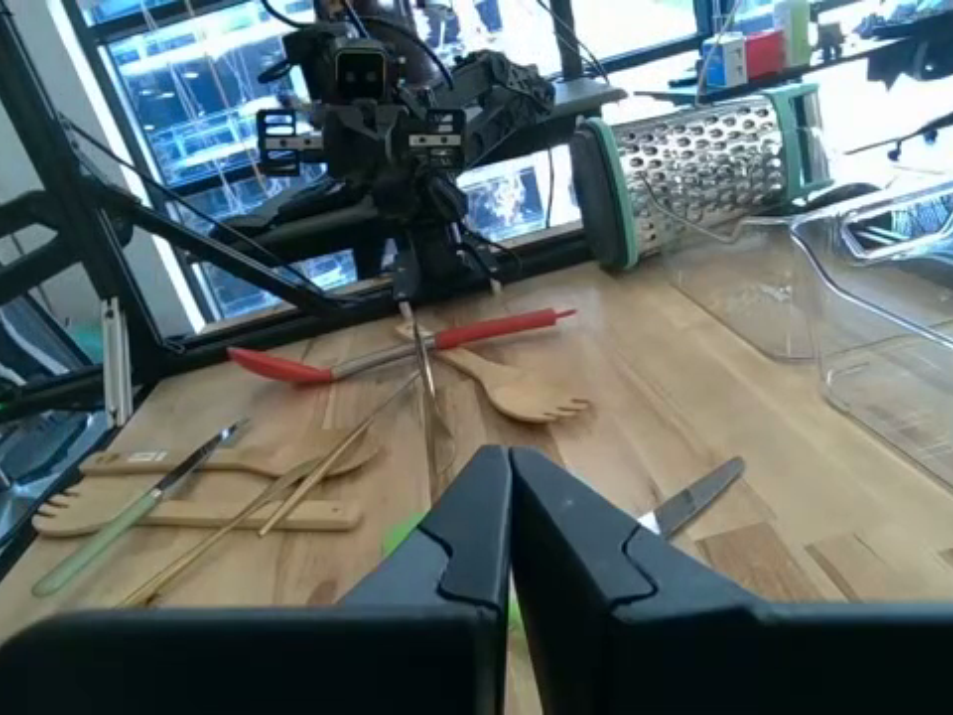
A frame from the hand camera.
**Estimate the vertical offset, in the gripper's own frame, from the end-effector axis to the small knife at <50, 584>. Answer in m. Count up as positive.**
-0.216

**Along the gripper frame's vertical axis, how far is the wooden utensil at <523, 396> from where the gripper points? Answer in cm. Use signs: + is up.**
-14.6

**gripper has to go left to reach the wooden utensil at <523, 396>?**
No.

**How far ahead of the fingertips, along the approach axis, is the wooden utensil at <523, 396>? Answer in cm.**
35.9

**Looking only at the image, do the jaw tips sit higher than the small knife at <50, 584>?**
Yes.

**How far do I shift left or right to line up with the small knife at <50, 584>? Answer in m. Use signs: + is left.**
0.260

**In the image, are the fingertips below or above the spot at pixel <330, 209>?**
Below.

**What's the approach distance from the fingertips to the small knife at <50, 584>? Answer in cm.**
22.5

